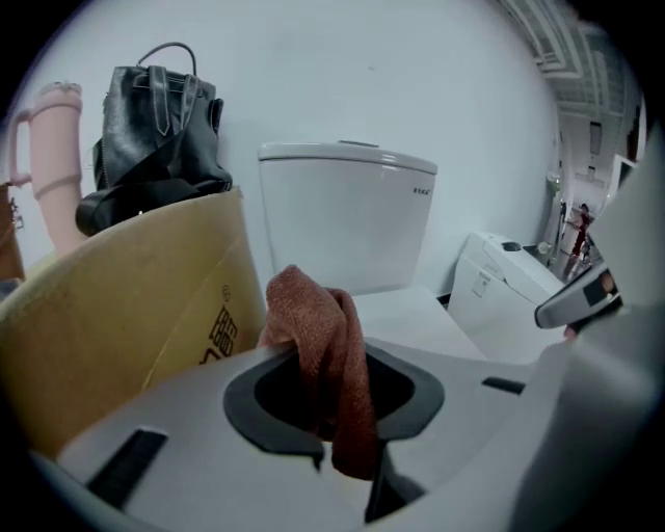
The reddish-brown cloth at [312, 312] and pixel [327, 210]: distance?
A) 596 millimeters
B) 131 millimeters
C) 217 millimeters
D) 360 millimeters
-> C
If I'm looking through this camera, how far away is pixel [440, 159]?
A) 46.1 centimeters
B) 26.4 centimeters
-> A
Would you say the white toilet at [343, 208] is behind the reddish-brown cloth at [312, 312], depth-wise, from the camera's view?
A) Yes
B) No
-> A
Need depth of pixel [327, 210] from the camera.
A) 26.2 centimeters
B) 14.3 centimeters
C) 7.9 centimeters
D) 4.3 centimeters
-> A
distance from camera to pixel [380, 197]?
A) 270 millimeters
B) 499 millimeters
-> A
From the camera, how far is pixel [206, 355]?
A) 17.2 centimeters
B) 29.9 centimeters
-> A
